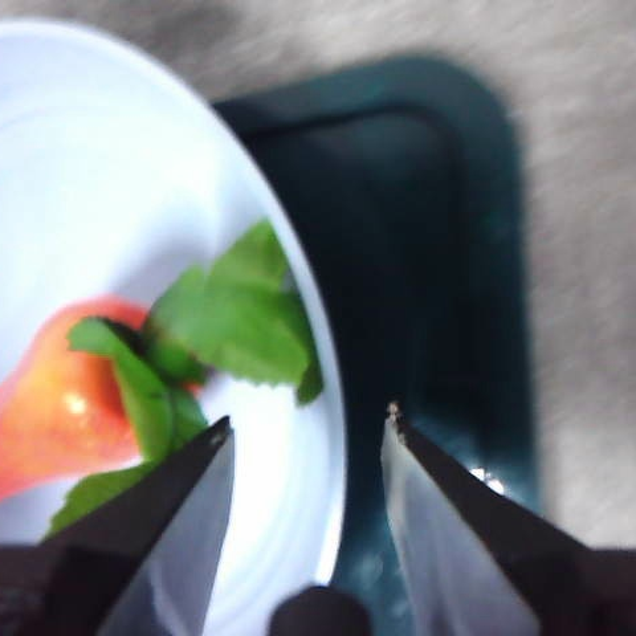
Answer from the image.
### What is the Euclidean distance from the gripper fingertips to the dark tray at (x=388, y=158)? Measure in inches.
2.9 inches

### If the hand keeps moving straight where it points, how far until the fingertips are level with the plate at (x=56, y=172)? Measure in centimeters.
8.3 centimeters

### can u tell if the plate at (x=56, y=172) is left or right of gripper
left

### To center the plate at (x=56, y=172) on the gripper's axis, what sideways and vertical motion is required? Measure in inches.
3.1 inches to the left, then 1.8 inches up

